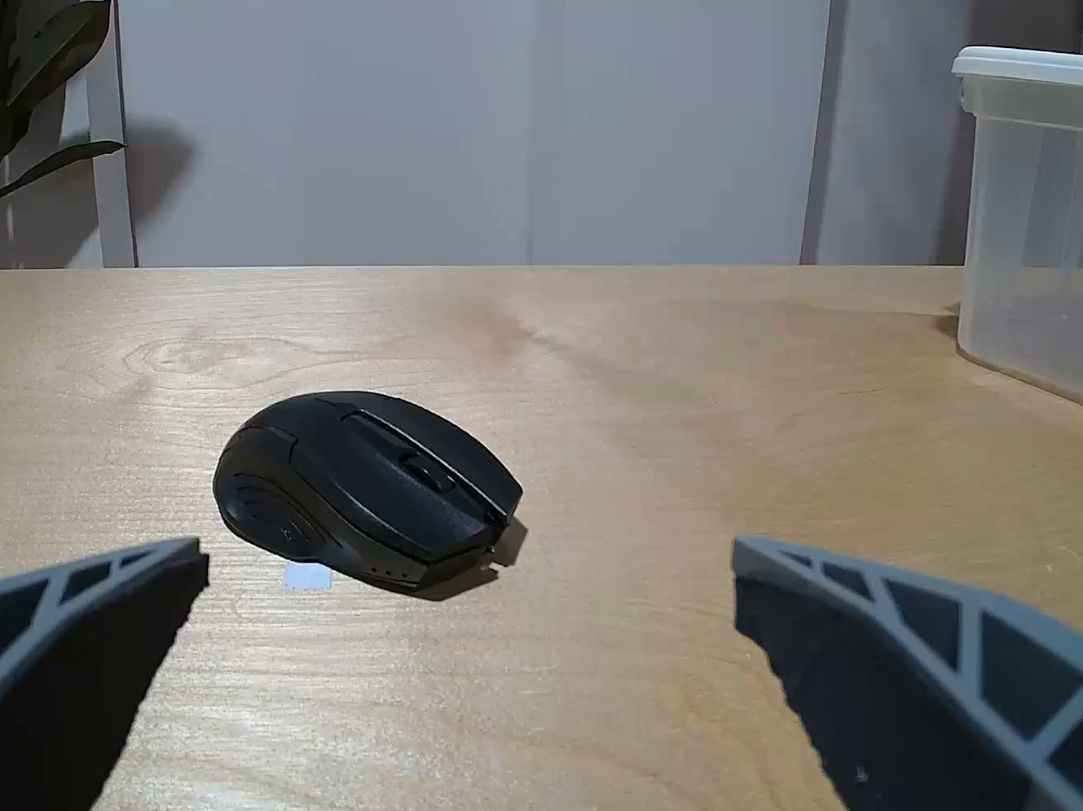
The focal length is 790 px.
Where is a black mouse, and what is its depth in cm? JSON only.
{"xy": [356, 481], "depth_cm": 23.9}
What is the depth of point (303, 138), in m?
1.502
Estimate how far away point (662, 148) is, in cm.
142.7
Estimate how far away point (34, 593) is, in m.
0.083
